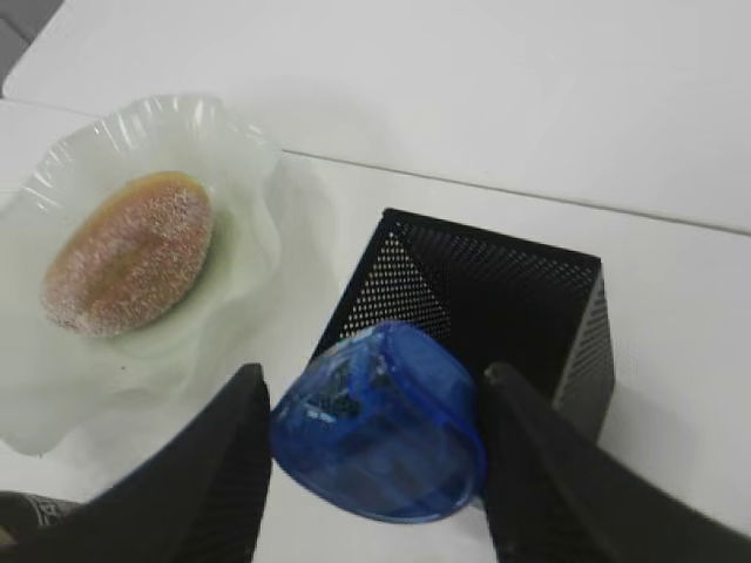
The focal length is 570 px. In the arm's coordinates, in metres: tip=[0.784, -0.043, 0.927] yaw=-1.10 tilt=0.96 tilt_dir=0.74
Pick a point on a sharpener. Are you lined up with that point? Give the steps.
Sharpener: at (381, 424)
Spot straight below the gripper: (372, 379)
Error right in the image ≈ 0.006 m
Error up in the image ≈ -0.012 m
Image right, in the arm's axes = (cos(yaw), sin(yaw)) = (cos(-1.10), sin(-1.10)) = (0.454, -0.891)
Image up, in the arm's axes = (-sin(yaw), cos(yaw)) = (0.891, 0.454)
Move = error right × image right + error up × image up = 0.006 × (0.454, -0.891) + (-0.012) × (0.891, 0.454) = (-0.008, -0.011) m
Goal = tip + move = (0.784, -0.043) + (-0.008, -0.011) = (0.776, -0.054) m
Distance to move = √((-0.008)² + (-0.011)²) = 0.014 m
Lined up (within 0.02 m)? 0.014 < 0.02, so yes
